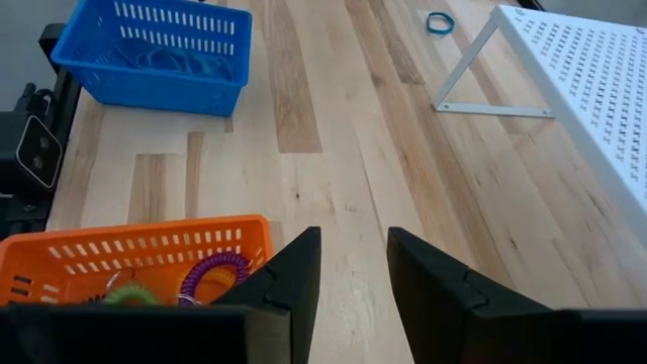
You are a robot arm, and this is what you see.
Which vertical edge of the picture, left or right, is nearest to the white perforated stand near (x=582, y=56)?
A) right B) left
A
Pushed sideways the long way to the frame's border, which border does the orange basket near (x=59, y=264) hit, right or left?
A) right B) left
A
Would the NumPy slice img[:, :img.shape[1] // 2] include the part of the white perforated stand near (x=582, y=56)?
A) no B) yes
A
